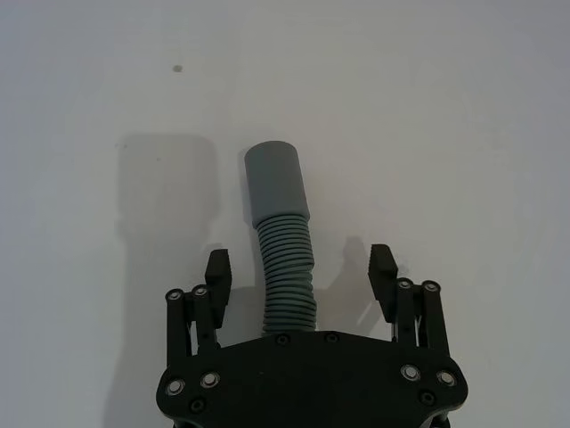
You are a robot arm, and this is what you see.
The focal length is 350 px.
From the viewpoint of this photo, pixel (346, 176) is 0.182 m away.
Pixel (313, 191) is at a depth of 0.179 m.
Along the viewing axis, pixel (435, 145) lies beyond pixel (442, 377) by 0.088 m.
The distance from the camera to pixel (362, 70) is 0.206 m.
